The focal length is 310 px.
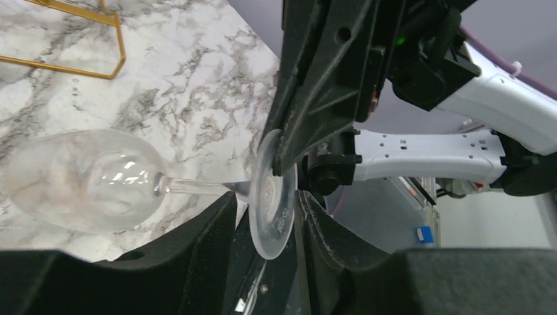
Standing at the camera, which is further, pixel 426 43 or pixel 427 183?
pixel 427 183

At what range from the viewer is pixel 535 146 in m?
0.35

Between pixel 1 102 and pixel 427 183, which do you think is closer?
pixel 1 102

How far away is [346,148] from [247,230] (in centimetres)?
18.6

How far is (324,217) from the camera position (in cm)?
10.5

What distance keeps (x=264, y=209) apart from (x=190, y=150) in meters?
0.30

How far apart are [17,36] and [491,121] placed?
0.53 meters

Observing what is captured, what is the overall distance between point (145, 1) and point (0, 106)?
26.8 centimetres

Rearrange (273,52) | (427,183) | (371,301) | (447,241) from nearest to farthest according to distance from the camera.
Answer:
(371,301) → (273,52) → (427,183) → (447,241)

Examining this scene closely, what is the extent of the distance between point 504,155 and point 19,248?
55.5 cm

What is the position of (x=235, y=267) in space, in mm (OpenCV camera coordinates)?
(-58, 149, 417)

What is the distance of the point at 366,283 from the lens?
0.04 meters

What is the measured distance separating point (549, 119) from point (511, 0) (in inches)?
11.79

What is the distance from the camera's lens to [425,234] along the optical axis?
80.1 cm

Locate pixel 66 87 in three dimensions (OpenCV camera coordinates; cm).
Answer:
(-24.5, -8.0, 35.3)

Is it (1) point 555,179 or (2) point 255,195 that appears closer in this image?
(2) point 255,195

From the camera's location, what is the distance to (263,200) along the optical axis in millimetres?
160

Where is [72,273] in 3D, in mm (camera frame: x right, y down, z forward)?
(-26, 14, 38)

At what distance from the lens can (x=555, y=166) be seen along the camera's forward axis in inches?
14.20

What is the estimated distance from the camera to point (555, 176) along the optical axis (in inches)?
14.58

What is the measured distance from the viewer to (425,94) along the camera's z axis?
0.28 metres

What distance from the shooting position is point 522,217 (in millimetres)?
2177

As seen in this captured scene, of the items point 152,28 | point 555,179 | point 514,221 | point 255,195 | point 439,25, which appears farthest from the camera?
point 514,221
